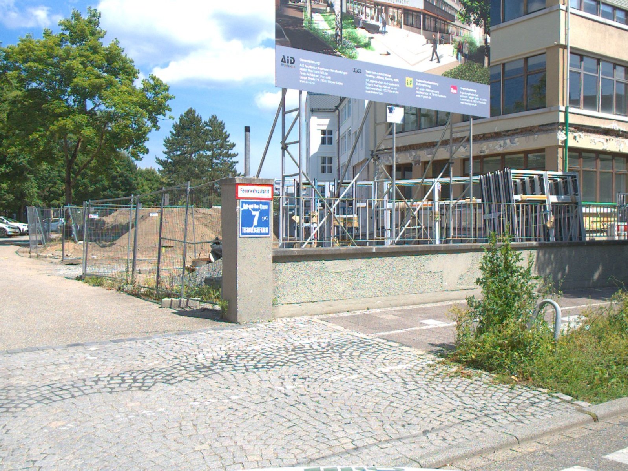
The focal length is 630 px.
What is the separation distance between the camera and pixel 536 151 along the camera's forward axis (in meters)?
29.0

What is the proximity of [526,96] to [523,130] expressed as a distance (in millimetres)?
1494

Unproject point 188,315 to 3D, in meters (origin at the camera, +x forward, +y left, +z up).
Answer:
(9.57, 1.88, -1.15)

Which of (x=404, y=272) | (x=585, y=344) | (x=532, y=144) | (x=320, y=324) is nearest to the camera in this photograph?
(x=585, y=344)

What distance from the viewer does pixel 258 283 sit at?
29.6 ft

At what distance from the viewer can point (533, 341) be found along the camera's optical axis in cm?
656

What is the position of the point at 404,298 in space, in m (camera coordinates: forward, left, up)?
(10.70, -1.54, -1.01)

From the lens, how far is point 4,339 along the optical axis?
7846 mm

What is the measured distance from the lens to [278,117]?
10.9 meters

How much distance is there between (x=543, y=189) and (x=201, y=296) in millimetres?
8503

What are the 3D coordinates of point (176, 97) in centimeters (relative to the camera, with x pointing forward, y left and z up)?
(3451, 749, 714)

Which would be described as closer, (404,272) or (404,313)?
(404,313)

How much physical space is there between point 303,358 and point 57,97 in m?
32.6

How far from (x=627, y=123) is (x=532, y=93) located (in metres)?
6.47

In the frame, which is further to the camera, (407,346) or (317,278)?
(317,278)

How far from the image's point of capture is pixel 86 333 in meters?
8.16

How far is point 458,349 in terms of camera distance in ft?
23.2

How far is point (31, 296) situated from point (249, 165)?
602 cm

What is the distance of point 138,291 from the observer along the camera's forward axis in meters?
12.8

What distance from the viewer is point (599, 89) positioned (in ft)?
117

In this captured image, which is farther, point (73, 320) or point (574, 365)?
point (73, 320)

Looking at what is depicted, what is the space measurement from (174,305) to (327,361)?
439 cm

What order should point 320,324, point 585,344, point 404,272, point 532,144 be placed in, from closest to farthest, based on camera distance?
1. point 585,344
2. point 320,324
3. point 404,272
4. point 532,144
